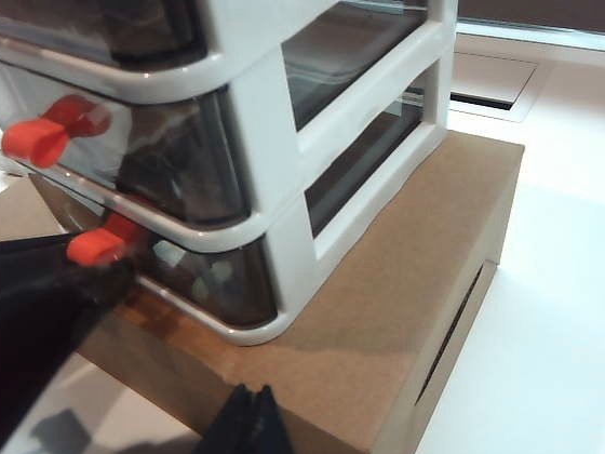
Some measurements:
> Quick one: depth of pixel <404, 441>? Give it in cm.
Around 19.5 centimeters.
> From the camera, how far is pixel <26, 282>? Give it in cm.
It's about 15.2 centimeters away.
> i need the depth for pixel <240, 27>
Give it in cm.
It's 10.8 centimeters away.
> whats closer to the camera pixel <303, 410> or pixel <566, 405>
That's pixel <303, 410>.
> the camera and pixel <55, 49> more than 20 centimeters apart?
Nope
> Less than 24 centimeters from the camera: is that where pixel <276, 52> is?
Yep
> Checking: how far is pixel <566, 405> from pixel <55, 49>? Give it in cm.
Looks like 25.5 centimeters.
